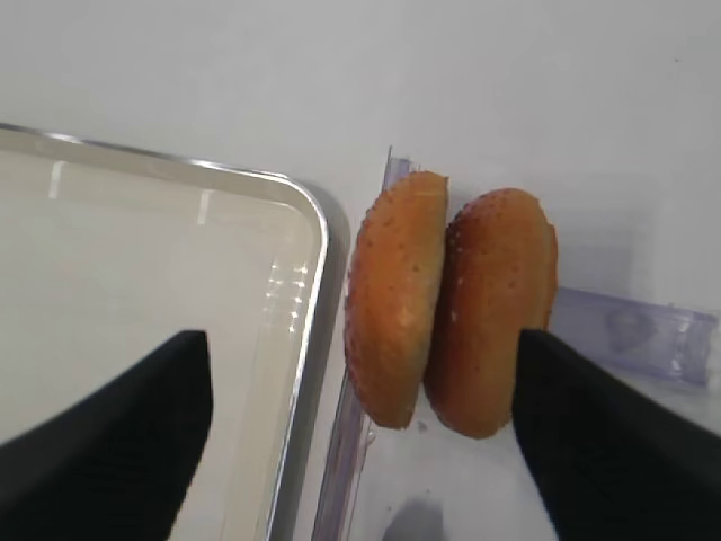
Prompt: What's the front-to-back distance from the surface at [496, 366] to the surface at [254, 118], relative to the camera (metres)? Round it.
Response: roughly 0.11 metres

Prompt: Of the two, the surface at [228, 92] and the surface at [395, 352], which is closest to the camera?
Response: the surface at [395, 352]

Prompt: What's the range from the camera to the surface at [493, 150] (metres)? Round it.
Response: roughly 0.27 metres

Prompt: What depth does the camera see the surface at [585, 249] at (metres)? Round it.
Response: roughly 0.27 metres

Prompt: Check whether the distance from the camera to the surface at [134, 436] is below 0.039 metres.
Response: no

